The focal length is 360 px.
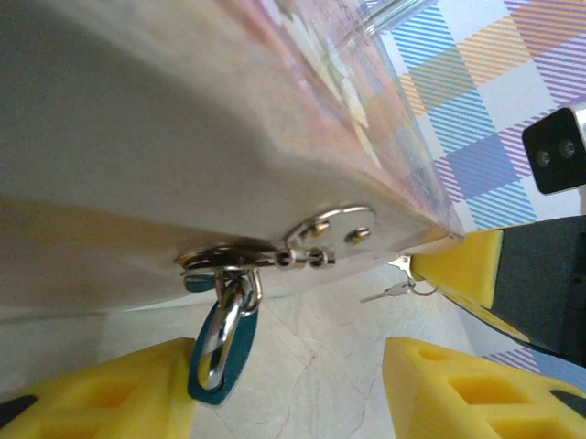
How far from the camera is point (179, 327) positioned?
0.392 ft

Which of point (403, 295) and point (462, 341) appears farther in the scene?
point (462, 341)

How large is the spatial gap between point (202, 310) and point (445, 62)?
0.69 metres

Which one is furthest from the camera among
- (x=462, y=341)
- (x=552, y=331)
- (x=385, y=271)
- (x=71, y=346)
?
(x=462, y=341)

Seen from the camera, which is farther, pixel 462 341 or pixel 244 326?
pixel 462 341

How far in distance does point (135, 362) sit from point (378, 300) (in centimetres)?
24.2

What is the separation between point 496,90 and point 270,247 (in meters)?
0.68

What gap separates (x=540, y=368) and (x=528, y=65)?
1.635 feet

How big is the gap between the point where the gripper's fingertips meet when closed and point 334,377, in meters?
0.11

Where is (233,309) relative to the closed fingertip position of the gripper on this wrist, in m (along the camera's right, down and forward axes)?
(-0.012, -0.017, -0.020)

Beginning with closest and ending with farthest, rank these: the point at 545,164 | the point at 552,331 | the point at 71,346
1. the point at 71,346
2. the point at 552,331
3. the point at 545,164

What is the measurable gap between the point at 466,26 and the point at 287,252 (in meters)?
0.73

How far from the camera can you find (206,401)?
0.07 m

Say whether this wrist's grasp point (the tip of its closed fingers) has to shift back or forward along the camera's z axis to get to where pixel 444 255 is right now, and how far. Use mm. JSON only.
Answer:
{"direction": "forward", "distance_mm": 74}

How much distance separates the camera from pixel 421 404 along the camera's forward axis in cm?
6.9

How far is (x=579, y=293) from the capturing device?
0.15m

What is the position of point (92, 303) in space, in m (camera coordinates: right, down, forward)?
(-0.048, 0.020, 0.088)

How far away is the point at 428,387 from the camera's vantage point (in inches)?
2.57

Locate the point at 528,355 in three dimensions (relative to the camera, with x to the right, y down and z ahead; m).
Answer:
(0.400, 0.223, 0.590)

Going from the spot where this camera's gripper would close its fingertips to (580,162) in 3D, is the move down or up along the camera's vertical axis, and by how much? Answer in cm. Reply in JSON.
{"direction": "up", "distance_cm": 6.4}

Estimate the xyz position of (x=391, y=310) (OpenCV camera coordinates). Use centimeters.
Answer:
(8.9, 7.7, 30.8)

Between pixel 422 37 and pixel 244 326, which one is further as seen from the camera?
pixel 422 37

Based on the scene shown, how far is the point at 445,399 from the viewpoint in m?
0.06

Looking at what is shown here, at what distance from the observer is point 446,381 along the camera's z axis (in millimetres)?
67

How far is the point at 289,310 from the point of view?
0.585 feet

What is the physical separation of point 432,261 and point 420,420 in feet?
0.36

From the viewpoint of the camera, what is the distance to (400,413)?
0.08m
